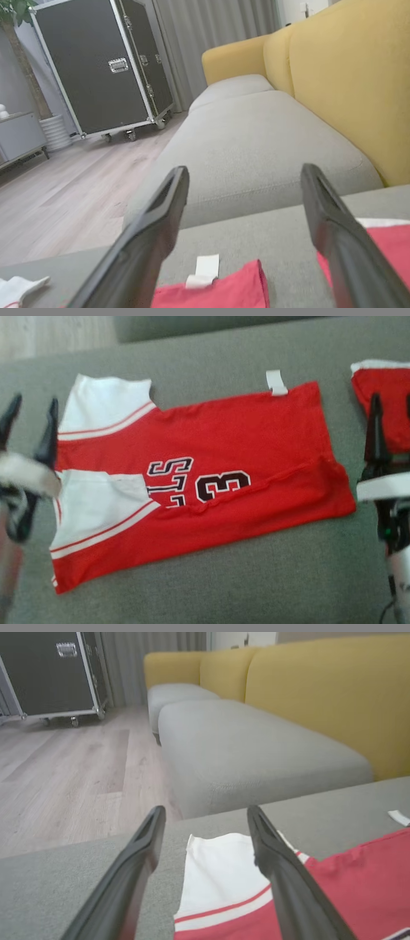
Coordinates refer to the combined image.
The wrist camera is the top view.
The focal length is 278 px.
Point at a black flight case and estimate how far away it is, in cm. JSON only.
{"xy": [100, 62], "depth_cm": 239.0}
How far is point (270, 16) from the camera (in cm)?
331.8
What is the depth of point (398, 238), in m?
0.240
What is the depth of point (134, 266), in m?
0.073
